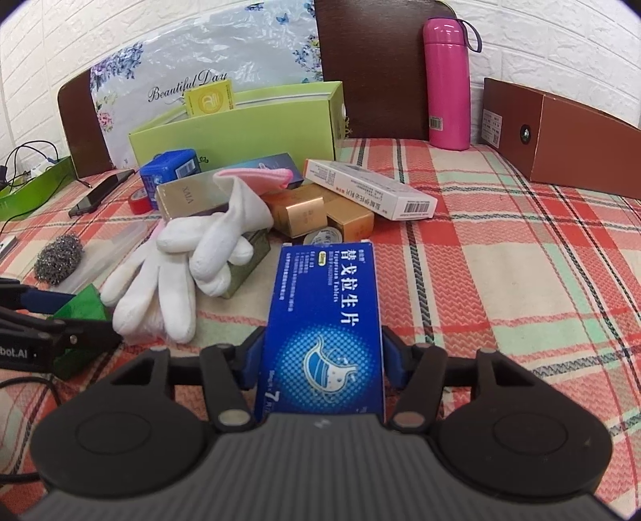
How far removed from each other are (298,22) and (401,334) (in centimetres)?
44.6

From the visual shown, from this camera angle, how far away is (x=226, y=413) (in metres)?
0.058

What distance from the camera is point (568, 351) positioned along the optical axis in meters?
0.133

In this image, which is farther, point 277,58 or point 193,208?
point 277,58

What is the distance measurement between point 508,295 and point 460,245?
0.203 ft

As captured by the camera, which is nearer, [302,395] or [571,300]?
[302,395]

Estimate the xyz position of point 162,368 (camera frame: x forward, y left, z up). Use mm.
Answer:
(74, 46, -32)

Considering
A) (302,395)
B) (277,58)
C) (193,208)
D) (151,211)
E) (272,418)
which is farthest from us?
(277,58)

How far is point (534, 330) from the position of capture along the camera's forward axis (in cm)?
15.2

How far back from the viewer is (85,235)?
0.994ft

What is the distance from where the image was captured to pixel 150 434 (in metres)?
0.045

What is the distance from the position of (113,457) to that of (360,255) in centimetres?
13.8

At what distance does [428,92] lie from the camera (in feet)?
1.188

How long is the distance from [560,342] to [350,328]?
0.469ft

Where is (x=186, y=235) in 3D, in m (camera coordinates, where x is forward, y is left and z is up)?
(0.173, 0.084, 0.015)

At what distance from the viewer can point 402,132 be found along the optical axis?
436 mm

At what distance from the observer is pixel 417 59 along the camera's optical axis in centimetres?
35.9

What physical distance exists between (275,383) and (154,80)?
0.563m

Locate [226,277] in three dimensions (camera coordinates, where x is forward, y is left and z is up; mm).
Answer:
(164, 54, -10)

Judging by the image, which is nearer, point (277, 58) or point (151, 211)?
point (151, 211)

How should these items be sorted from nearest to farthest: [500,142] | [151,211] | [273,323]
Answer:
[273,323]
[151,211]
[500,142]

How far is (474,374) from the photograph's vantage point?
78 mm
